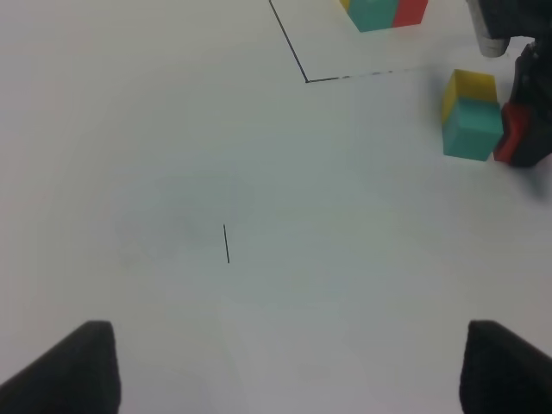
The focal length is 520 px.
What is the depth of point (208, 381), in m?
0.354
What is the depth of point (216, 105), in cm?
50.8
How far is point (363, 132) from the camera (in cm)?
50.2
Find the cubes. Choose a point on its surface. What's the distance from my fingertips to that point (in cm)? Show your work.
Where the fingertips would meet: pixel (294, 337), depth: about 12.4 cm
Cubes: pixel (472, 129), depth: about 46.4 cm
Ahead = object depth - fingertip depth = 46.4 - 12.4 = 34.0 cm
Right of the fingertips: about 16.5 cm
Down from the fingertips: about -10.1 cm
Straight-line distance = sqrt(ahead^2 + right^2 + down^2) = sqrt(34.0^2 + 16.5^2 + (-10.1)^2) = 39.1 cm
